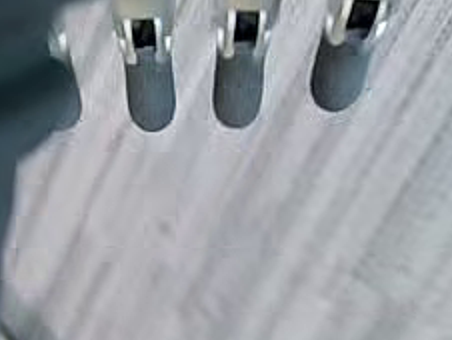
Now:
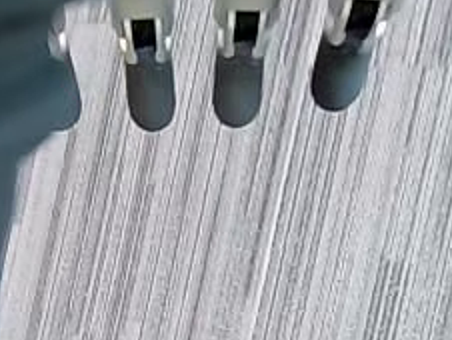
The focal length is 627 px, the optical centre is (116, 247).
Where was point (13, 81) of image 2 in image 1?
on the gripper
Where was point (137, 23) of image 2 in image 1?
on the gripper
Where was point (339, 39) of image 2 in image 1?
on the gripper
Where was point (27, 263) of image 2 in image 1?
out of view
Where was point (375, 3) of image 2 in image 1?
on the gripper
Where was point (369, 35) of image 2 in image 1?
on the gripper
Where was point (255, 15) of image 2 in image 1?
on the gripper
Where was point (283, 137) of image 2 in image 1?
out of view
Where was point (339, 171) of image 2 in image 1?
out of view
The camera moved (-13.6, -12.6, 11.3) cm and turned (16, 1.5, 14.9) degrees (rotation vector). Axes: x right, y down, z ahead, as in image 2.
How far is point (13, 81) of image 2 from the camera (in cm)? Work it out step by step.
Match in image 1: it moves with the camera, so can't triangulate
Depth ≈ 6.0 cm
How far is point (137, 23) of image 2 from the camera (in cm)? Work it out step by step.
Match in image 1: it moves with the camera, so can't triangulate
Depth ≈ 14.1 cm
